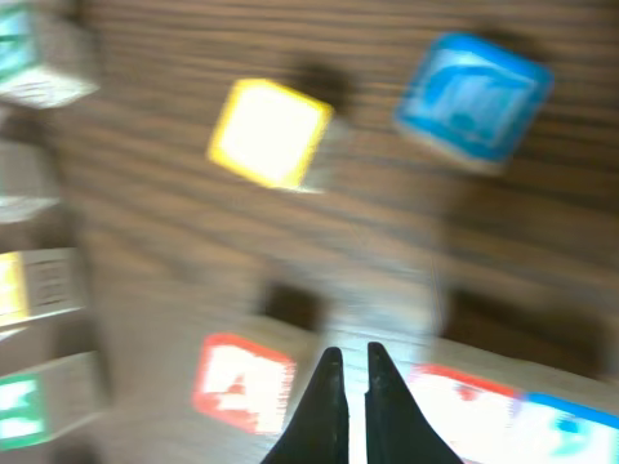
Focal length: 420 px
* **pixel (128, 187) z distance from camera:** 7.9 in
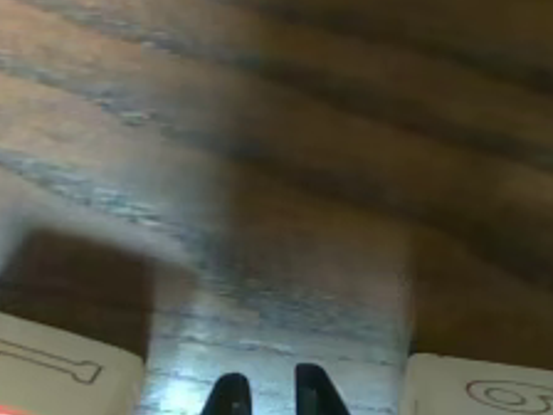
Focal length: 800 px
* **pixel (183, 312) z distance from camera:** 5.0 in
